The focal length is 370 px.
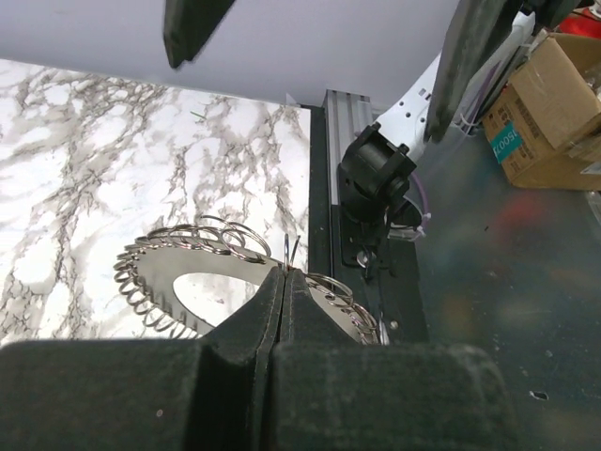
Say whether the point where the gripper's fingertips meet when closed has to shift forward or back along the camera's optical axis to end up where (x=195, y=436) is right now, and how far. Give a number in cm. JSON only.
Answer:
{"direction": "back", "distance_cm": 11.3}

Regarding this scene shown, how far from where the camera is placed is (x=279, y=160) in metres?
0.616

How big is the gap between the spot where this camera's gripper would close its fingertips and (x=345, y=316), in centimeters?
3.0

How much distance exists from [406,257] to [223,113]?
0.404 metres

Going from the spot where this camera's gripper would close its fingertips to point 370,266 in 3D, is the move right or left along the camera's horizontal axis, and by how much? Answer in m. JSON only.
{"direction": "right", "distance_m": 0.100}

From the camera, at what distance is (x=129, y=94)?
2.113 ft

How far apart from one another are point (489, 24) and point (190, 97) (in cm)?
65.2

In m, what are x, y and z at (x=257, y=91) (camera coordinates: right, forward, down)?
(-0.091, 0.741, -0.279)

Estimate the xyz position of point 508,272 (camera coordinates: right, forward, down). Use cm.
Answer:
(31.7, 56.2, 6.5)

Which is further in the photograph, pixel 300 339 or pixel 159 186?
pixel 159 186

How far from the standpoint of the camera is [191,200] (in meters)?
0.535

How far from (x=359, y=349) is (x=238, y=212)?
51.5 cm

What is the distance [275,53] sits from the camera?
67.6 cm

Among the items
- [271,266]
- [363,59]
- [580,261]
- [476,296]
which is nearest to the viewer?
[271,266]

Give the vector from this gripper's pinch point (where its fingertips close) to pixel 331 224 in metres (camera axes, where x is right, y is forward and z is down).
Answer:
(0.050, 0.406, -0.028)

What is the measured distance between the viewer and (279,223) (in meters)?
0.541

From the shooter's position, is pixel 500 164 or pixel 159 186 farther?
pixel 500 164

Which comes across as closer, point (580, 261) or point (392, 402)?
point (392, 402)

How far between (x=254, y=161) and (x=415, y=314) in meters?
0.342

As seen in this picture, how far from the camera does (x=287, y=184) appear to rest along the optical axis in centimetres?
58.8

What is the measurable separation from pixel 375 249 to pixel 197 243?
1.334ft

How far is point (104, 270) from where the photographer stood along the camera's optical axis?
1.478ft

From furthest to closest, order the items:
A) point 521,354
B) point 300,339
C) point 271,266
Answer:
point 521,354, point 271,266, point 300,339

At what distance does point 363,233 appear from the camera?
1.784 ft

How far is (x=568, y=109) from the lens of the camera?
1.823ft

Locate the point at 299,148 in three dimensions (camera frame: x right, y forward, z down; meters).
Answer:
(-0.007, 0.640, -0.141)

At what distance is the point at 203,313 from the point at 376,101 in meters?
0.553
